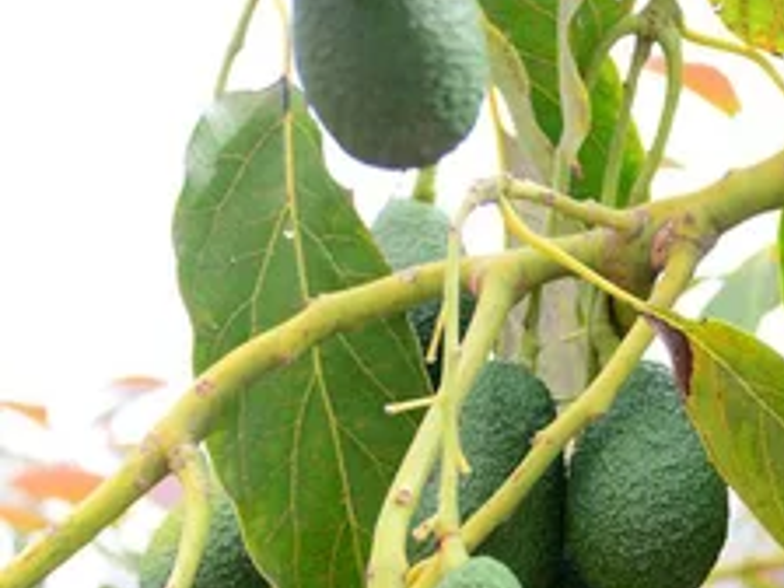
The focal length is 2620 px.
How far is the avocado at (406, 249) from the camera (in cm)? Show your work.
Endpoints: (444, 213), (429, 375)
Real size ~ 7.1 cm
Apparent size = sqrt((444 - 429)**2 + (375 - 213)**2) = 163 px
Distance from the camera = focal length * real size / apparent size = 2620 * 7.1 / 163 = 114.1 cm
